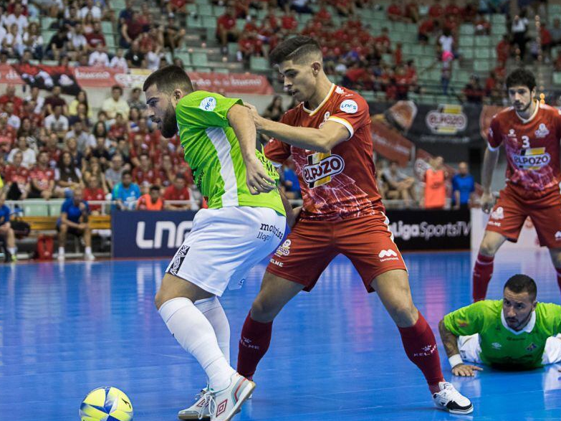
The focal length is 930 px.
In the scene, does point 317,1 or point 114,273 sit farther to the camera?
point 317,1

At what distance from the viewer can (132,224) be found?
20129 millimetres

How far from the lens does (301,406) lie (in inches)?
221

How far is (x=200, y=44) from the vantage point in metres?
27.5

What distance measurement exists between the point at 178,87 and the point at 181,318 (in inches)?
51.6

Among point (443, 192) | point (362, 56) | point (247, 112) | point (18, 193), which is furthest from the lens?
point (362, 56)

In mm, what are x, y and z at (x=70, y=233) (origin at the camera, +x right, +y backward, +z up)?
(-4448, -19683, -486)

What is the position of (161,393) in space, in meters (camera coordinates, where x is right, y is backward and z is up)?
(-0.76, -5.96, -1.17)

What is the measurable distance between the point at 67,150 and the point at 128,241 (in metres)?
2.40

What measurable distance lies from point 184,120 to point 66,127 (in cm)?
1691

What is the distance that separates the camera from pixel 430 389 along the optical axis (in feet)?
18.1

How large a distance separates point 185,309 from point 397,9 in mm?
30166

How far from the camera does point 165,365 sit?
22.9 feet

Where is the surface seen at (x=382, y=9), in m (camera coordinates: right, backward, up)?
(3.65, -33.62, 7.20)

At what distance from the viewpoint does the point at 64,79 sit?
22393mm

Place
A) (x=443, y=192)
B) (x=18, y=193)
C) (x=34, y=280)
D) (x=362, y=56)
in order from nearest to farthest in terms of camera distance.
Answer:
(x=34, y=280) → (x=18, y=193) → (x=443, y=192) → (x=362, y=56)

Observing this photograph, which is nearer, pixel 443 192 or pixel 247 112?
pixel 247 112

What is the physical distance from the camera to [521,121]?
28.7 ft

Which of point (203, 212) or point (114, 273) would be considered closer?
point (203, 212)

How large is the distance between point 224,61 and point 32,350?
2011 cm

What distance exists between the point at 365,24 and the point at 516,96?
24.5 metres

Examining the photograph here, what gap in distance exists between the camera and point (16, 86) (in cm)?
2197

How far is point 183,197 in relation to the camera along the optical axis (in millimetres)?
21168
